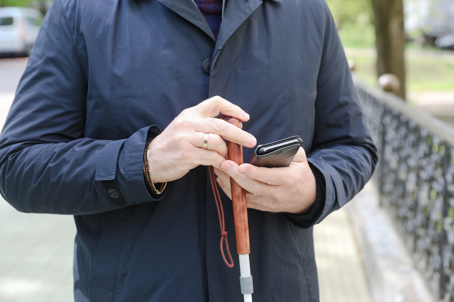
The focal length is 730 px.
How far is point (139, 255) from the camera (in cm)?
118.3
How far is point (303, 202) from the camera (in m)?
1.199
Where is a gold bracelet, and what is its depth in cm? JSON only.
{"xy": [149, 173], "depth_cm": 112.4}
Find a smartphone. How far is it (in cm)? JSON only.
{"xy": [276, 153], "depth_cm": 106.7}
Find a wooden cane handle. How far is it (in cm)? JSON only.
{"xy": [239, 197], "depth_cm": 112.2}
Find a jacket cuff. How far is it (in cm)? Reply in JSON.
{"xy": [126, 169], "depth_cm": 111.9}
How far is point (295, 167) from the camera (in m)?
1.158
